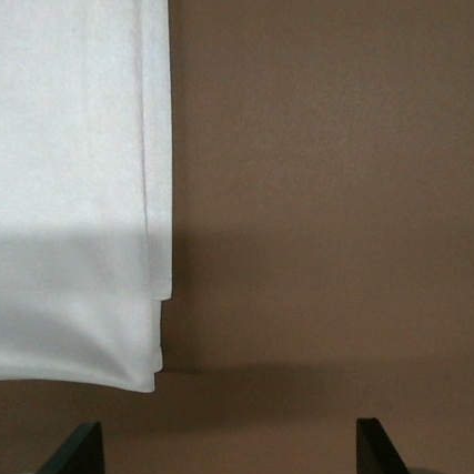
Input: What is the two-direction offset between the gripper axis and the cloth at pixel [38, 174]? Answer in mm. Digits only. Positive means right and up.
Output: [-91, 98]
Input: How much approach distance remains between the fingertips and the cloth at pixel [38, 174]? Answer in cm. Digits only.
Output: 5
